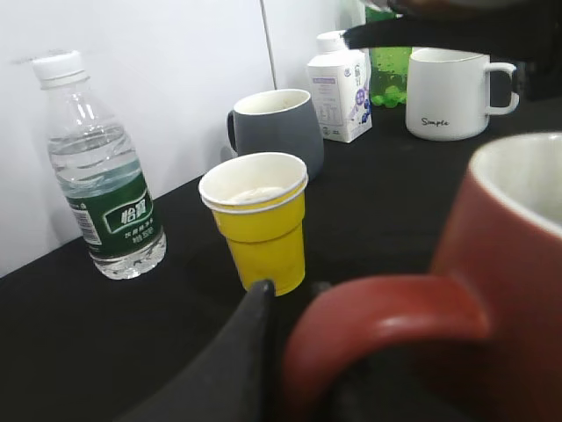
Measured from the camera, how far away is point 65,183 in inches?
12.37

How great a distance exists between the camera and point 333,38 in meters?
0.505

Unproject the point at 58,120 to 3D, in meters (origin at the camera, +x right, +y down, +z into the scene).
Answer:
(-0.156, -0.053, 0.305)

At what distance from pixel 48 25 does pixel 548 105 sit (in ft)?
1.774

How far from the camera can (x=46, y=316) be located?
12.68 inches

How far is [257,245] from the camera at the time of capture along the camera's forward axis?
0.281 meters

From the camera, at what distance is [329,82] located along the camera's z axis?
20.03 inches

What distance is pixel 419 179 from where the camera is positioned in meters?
0.416

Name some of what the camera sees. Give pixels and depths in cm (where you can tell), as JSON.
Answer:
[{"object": "grey mug", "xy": [276, 132], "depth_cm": 41.5}, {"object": "white mug", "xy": [449, 91], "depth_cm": 46.3}, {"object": "small yellow cup", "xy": [258, 221], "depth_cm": 27.0}, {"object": "water bottle", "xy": [102, 180]}, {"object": "carton", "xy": [340, 91], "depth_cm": 50.6}]

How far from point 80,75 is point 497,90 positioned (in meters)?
0.454

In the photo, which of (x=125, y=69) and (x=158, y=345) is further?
(x=125, y=69)

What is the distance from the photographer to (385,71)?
0.600 m

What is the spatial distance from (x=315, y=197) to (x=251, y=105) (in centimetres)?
12.4

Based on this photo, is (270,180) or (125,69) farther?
(125,69)

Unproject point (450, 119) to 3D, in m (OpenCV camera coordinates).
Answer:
(0.184, -0.084, 0.471)

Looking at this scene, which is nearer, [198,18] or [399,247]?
[399,247]

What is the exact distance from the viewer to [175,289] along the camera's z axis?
1.067ft

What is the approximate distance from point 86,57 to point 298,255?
0.892 feet
